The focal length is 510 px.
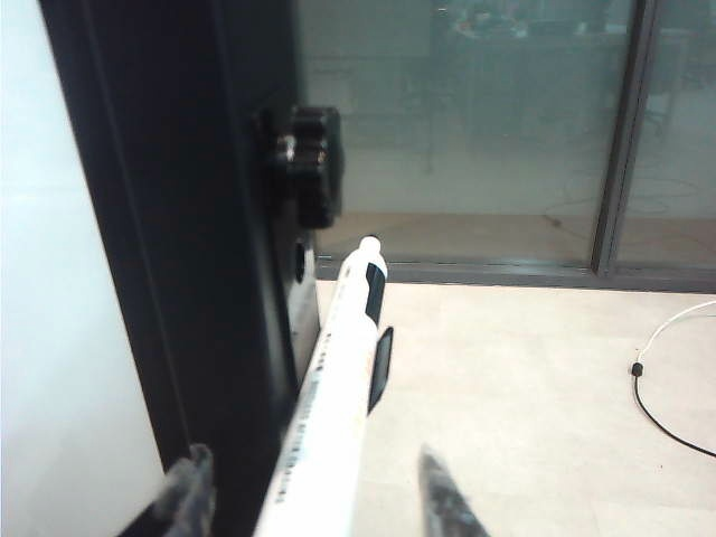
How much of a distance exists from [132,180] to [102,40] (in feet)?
0.067

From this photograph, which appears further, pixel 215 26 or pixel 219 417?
pixel 219 417

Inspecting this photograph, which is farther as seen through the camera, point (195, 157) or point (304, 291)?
point (304, 291)

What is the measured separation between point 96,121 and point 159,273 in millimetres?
26

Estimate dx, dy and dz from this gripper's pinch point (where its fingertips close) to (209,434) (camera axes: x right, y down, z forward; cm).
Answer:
(-2.2, -0.3, 0.7)

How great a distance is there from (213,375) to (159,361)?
0.014 metres

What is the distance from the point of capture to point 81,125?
0.084 m

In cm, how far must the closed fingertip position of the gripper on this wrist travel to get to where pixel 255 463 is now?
1.6

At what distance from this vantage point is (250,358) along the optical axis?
0.093m

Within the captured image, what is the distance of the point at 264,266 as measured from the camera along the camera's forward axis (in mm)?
88

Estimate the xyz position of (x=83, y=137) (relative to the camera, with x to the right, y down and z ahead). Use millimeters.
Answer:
(-47, -22, 85)

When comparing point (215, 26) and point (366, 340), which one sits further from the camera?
point (366, 340)

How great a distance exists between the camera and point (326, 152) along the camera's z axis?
8.7 centimetres

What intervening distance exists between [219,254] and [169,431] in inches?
1.99

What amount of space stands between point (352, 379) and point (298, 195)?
0.141 feet

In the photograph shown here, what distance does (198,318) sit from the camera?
0.091 meters

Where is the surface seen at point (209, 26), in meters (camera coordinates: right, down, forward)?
(-0.021, -0.032, 0.068)

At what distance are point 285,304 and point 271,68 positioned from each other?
4.4 cm

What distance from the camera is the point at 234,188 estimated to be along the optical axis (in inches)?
3.08

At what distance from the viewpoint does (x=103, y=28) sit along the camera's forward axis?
0.232ft

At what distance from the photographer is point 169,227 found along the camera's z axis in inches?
3.28

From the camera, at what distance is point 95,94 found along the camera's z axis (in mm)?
77

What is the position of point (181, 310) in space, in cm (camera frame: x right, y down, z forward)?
(-3.2, 0.8, 9.1)

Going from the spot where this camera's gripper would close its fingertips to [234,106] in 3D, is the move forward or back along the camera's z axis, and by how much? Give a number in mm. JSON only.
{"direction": "back", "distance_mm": 23}
